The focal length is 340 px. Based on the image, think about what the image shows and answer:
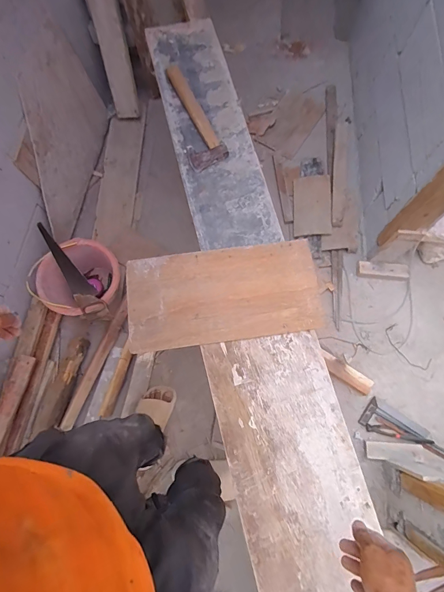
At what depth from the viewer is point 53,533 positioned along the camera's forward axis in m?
0.256

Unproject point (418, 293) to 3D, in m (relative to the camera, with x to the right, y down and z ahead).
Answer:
(0.812, -0.011, 1.387)

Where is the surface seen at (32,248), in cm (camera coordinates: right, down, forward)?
(-70.6, -17.7, 125.4)

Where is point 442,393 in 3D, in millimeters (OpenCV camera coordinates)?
(825, 363, 1257)

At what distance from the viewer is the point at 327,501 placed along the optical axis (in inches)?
25.27

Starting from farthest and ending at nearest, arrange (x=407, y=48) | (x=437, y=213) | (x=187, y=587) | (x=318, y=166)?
(x=318, y=166) → (x=407, y=48) → (x=437, y=213) → (x=187, y=587)

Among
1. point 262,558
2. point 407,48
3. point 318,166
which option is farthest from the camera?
point 318,166

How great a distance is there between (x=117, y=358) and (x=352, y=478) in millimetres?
960

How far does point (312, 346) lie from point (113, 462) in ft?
1.451

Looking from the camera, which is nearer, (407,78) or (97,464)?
(97,464)

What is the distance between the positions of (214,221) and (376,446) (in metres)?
0.986

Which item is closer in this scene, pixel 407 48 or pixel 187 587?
pixel 187 587

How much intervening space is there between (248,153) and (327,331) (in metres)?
0.780

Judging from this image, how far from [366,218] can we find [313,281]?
0.776 metres

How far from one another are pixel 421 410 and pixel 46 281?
1.495m

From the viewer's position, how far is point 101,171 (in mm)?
1594

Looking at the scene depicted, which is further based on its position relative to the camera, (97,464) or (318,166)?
(318,166)

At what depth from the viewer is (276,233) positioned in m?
0.795

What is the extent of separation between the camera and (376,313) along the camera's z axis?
1348mm

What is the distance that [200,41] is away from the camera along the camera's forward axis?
929 mm

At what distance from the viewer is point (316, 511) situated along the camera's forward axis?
2.097 ft

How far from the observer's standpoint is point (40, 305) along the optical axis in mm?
1315

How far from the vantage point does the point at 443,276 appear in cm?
140.8
